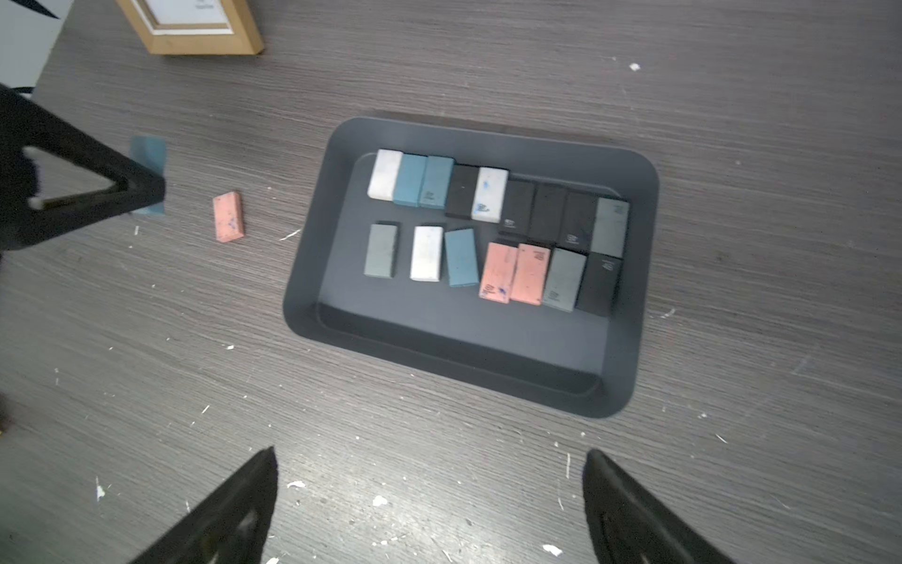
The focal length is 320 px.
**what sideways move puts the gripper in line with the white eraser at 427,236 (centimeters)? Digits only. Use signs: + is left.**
+1.0

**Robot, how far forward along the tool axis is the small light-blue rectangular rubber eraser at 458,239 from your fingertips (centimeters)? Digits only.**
19.8

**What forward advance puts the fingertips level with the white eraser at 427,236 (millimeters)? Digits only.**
205

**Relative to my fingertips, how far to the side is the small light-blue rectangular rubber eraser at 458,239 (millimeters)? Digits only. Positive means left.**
-17

